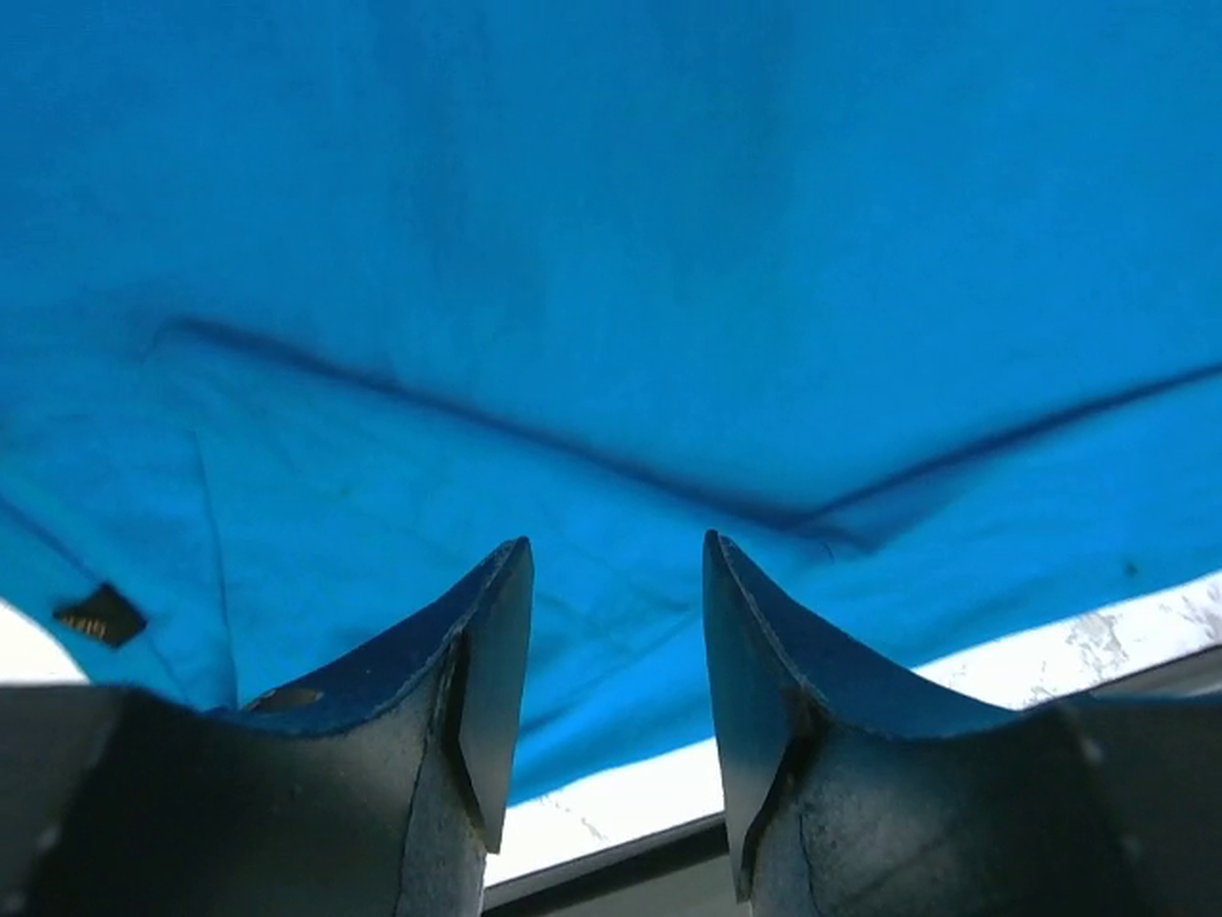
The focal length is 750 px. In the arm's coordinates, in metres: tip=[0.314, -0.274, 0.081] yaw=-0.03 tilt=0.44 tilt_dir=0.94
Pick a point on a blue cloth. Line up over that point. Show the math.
Blue cloth: pixel (384, 287)
Going straight down, the gripper lands at: (551, 410)
Error right in the picture ≈ -0.038 m
Error up in the picture ≈ 0.038 m
Picture right, in the arm's axes = (cos(yaw), sin(yaw)) = (cos(-0.03), sin(-0.03)) = (1.000, -0.030)
Picture up, in the arm's axes = (-sin(yaw), cos(yaw)) = (0.030, 1.000)
Move = error right · picture right + error up · picture up = -0.038 · (1.000, -0.030) + 0.038 · (0.030, 1.000) = (-0.037, 0.039) m
Goal = tip + move = (0.314, -0.274) + (-0.037, 0.039) = (0.277, -0.235) m
Length of the move = √((-0.037)² + 0.039²) = 0.054 m
Lined up already (within 0.02 m)? 0.054 ≥ 0.02, so no
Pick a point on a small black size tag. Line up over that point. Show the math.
Small black size tag: pixel (107, 619)
Going straight down, the gripper lands at: (551, 410)
Error right in the picture ≈ -0.126 m
Error up in the picture ≈ -0.049 m
Picture right, in the arm's axes = (cos(yaw), sin(yaw)) = (cos(-0.03), sin(-0.03)) = (1.000, -0.030)
Picture up, in the arm's axes = (-sin(yaw), cos(yaw)) = (0.030, 1.000)
Move = error right · picture right + error up · picture up = -0.126 · (1.000, -0.030) + (-0.049) · (0.030, 1.000) = (-0.127, -0.045) m
Goal = tip + move = (0.314, -0.274) + (-0.127, -0.045) = (0.187, -0.319) m
Length of the move = √((-0.127)² + (-0.045)²) = 0.135 m
Lined up already (within 0.02 m)? 0.135 ≥ 0.02, so no
